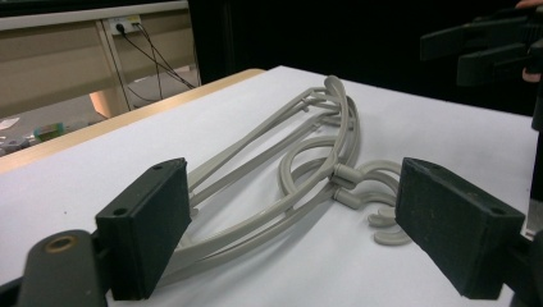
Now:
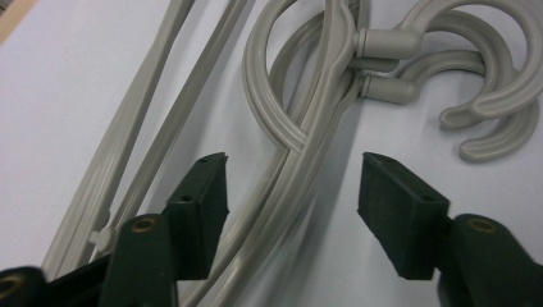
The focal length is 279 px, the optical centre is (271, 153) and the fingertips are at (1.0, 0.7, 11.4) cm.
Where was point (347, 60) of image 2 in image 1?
[329, 172]
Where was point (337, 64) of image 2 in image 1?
[323, 172]
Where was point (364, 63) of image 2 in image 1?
[337, 180]
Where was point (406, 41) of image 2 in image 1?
[356, 174]
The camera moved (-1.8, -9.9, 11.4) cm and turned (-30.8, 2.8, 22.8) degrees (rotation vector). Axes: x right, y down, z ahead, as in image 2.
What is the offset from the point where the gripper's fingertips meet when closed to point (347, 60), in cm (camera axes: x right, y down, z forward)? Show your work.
In image 1: (329, 172)
Lens distortion: small
Without the rotation = (329, 172) rotated by (30.8, -2.8, -22.8) degrees = (292, -10)
Shift in y = -10 - 60 = -70 px
Pixels from centre = -10 - 153 = -163 px
Depth = (focal length * move down - pixels from centre * move ahead) / shift = (279 * (-9.9) - (-163) * 11.4) / (-70) = (-2762.1 - (-1858.2)) / (-70) = -903.9 / (-70) = 12.9 cm
Right of the camera = (x - centre x) * depth / focal length = (347 - 271) * 12.9 / 279 = 3.5 cm
Down from the camera = (y - centre y) * depth / focal length = (60 - 153) * 12.9 / 279 = -4.3 cm
Offset = (right, down, depth) - fingertips = (3.5, -4.3, 12.9) - (1.0, 0.7, 11.4) = (2.5, -5.0, 1.5) cm
If I closed now, would that point be between the fingertips? no
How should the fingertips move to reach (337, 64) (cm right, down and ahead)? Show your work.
In image 1: (323, 172)
Lens distortion: small
Without the rotation = (323, 172) rotated by (30.8, -2.8, -22.8) degrees = (286, -7)
Shift in y = -7 - 64 = -71 px
Pixels from centre = -7 - 153 = -160 px
Depth = (focal length * move down - pixels from centre * move ahead) / shift = (279 * (-9.9) - (-160) * 11.4) / (-71) = (-2762.1 - (-1824)) / (-71) = -938.1 / (-71) = 13.2 cm
Right of the camera = (x - centre x) * depth / focal length = (337 - 271) * 13.2 / 279 = 3.1 cm
Down from the camera = (y - centre y) * depth / focal length = (64 - 153) * 13.2 / 279 = -4.2 cm
Offset = (right, down, depth) - fingertips = (3.1, -4.2, 13.2) - (1.0, 0.7, 11.4) = (2.1, -4.9, 1.8) cm
If I closed now, would that point be between the fingertips? no
